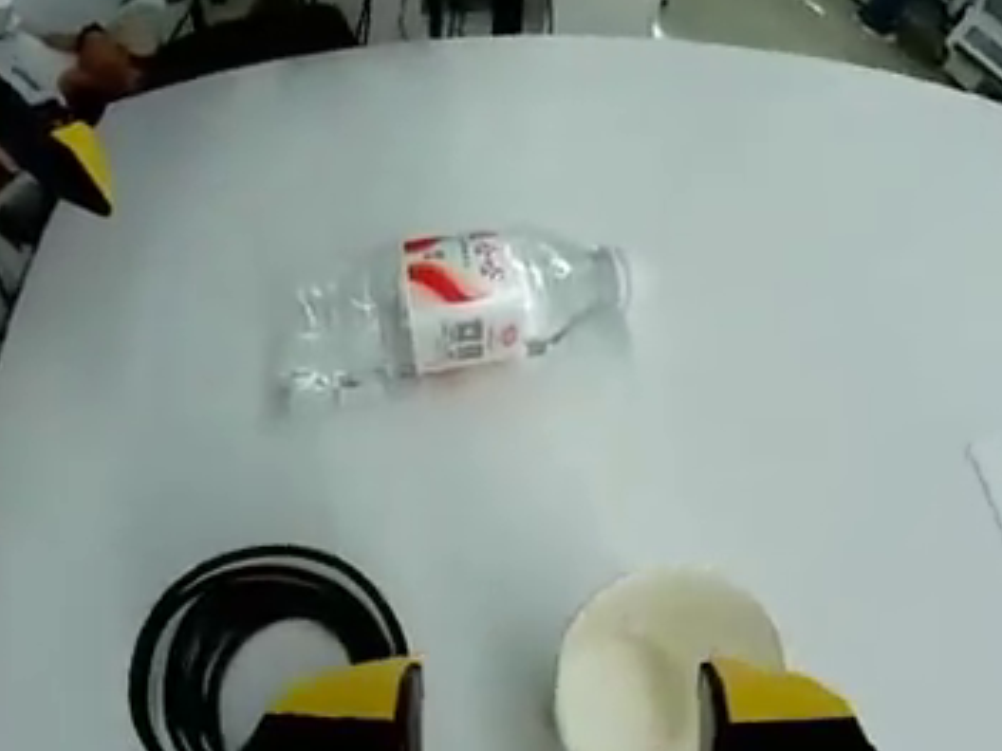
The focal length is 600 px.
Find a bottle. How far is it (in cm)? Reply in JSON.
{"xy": [436, 302], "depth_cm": 23.9}
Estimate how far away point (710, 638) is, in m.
0.163
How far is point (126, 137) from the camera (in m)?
0.367
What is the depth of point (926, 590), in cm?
24.6
